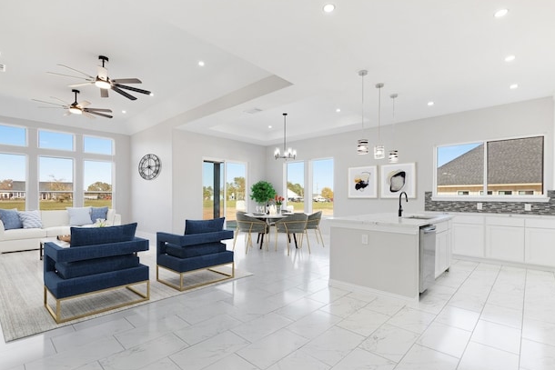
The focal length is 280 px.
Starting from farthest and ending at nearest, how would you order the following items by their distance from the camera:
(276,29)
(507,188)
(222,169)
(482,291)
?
(222,169), (507,188), (482,291), (276,29)

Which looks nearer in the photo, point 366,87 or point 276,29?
point 276,29

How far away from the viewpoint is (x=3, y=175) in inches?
273

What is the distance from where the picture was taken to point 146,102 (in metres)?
6.87

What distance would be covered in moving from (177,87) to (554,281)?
7.25 metres

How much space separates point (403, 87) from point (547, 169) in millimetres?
2953

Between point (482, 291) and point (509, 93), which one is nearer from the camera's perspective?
point (482, 291)

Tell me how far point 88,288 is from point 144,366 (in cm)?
134

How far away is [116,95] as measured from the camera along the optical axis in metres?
6.25

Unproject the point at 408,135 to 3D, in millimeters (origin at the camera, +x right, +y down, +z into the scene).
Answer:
(2964, -1133, 6496)

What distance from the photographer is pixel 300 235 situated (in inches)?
293

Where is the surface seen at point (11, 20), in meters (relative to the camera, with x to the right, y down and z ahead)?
(-3.37, -2.08, 3.58)

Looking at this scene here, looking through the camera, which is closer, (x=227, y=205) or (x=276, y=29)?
(x=276, y=29)

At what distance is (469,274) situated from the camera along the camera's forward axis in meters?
4.49

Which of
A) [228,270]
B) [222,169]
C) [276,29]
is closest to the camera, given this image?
[276,29]

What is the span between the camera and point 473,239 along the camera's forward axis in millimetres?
5286

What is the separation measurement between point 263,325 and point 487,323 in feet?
7.14

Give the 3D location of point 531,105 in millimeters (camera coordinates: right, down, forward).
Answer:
(4475, -1390, 5061)

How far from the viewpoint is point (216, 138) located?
26.8ft

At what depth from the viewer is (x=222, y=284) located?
3.89 m

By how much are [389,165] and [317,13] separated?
4.82m

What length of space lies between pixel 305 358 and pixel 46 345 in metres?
2.10

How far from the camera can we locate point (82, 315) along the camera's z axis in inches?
111
